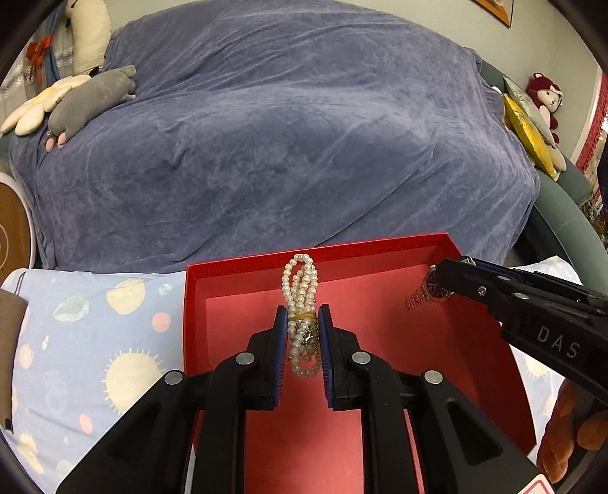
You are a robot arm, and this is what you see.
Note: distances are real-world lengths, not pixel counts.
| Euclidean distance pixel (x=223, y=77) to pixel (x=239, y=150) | 44.2 centimeters |
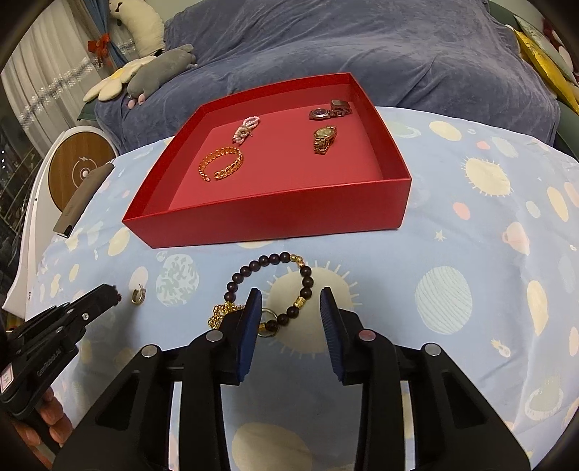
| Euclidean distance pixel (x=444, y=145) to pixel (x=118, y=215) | 45.3 centimeters |
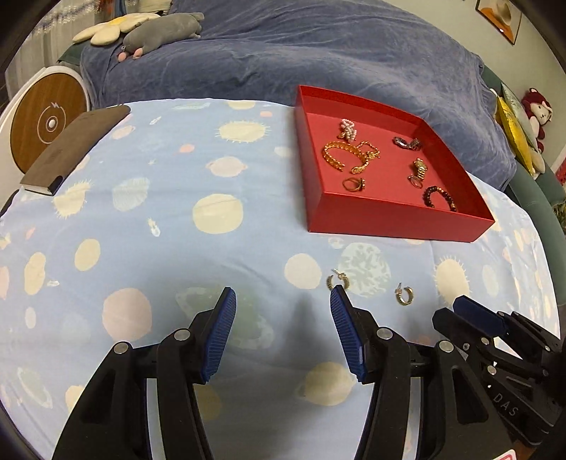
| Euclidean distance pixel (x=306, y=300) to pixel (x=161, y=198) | 16.0 centimeters |
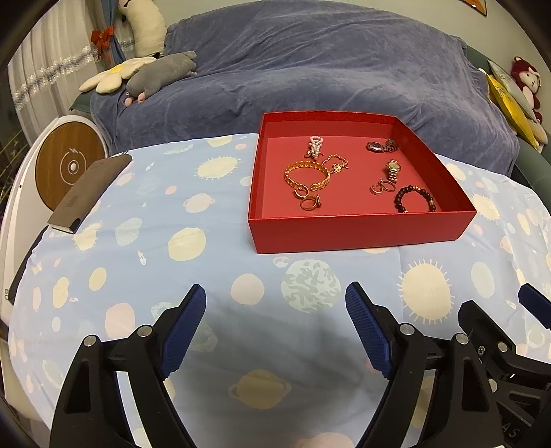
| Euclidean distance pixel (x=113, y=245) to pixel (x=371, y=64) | 120.8 centimeters |
